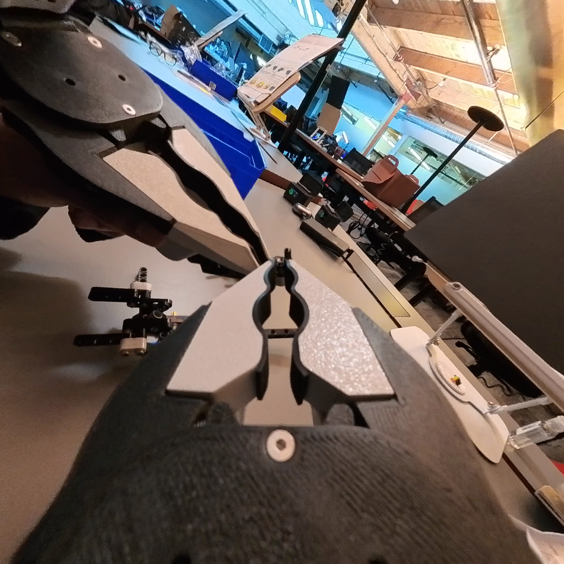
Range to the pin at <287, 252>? around 156 millimetres
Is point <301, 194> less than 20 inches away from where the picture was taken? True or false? false
